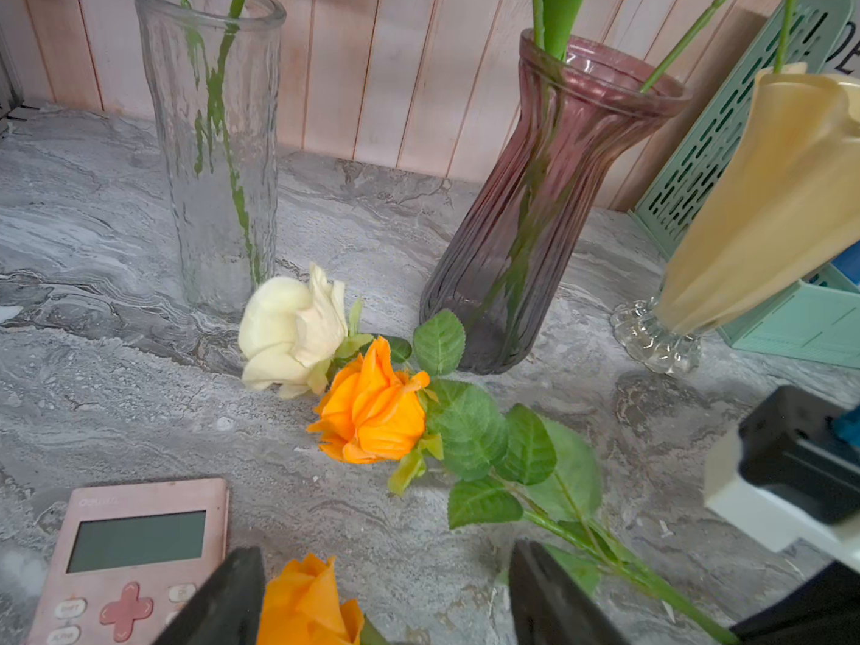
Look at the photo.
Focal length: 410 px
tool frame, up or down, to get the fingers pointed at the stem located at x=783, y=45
up
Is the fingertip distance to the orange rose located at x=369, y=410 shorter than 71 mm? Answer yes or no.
no
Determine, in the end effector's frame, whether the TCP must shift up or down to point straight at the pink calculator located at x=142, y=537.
down
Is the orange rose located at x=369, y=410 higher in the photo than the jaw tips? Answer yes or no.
yes
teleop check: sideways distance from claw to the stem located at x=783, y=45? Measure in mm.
265 mm right
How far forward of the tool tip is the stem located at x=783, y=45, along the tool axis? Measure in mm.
about 259 mm
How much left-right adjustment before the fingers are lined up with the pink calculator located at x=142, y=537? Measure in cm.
12.4 cm left
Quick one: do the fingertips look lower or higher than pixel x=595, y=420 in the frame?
lower
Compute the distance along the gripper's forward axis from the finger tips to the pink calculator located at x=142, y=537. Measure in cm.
about 7.8 cm
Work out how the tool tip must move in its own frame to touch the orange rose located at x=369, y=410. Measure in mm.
8 mm left; 32 mm down; 93 mm forward
